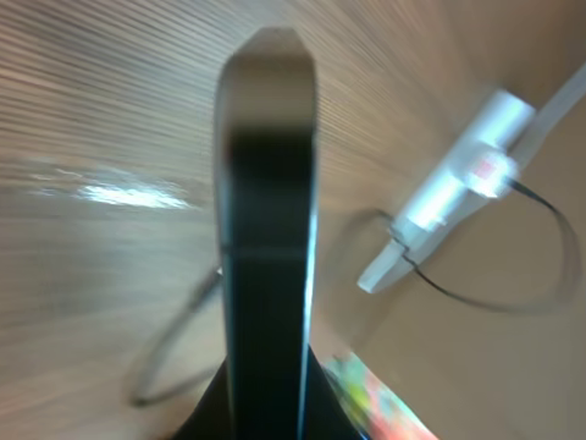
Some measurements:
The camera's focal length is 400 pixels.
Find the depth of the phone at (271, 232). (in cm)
4.7 cm
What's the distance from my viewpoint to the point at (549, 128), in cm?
75.8 cm
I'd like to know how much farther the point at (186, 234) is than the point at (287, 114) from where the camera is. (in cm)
17.5 cm
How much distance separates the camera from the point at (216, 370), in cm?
40.4 cm
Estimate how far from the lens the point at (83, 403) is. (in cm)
26.4 cm
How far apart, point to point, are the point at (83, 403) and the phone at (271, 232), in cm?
28.8 cm
